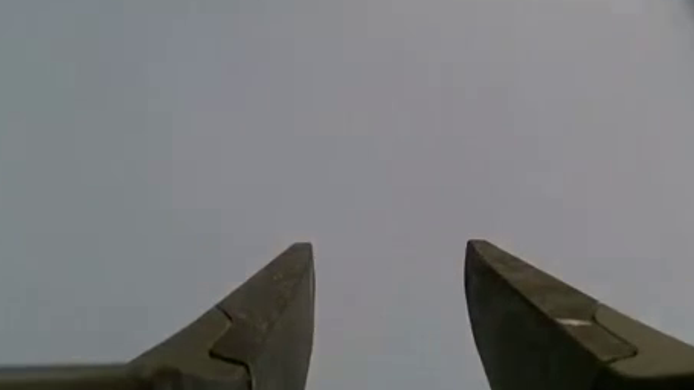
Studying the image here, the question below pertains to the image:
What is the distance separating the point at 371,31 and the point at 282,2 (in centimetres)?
5.7

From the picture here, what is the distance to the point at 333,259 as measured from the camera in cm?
23.9

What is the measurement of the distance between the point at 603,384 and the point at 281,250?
0.608 feet

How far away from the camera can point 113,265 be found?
0.691 feet

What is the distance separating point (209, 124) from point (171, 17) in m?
0.07

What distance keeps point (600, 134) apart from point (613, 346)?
300 mm

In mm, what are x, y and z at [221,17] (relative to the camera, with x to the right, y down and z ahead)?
(-71, -101, 278)

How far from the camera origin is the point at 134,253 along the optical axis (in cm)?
21.5

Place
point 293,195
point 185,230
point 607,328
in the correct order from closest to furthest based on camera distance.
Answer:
point 607,328 → point 185,230 → point 293,195

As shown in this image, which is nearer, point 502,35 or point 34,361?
point 34,361

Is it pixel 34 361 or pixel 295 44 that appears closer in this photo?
pixel 34 361

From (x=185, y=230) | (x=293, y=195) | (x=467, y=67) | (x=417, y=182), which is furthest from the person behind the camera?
(x=467, y=67)

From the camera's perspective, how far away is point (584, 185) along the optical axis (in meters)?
0.30

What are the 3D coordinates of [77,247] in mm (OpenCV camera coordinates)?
(-115, 22, 209)

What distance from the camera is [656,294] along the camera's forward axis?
0.935 ft

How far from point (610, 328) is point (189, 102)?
0.746ft

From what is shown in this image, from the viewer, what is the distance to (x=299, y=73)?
0.912 ft

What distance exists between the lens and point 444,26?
12.82 inches

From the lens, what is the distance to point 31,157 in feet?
0.72

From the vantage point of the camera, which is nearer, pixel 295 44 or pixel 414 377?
pixel 414 377

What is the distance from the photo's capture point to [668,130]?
346mm

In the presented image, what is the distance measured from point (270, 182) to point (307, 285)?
0.16 meters

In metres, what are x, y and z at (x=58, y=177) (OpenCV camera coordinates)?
(-0.129, -0.008, 0.218)
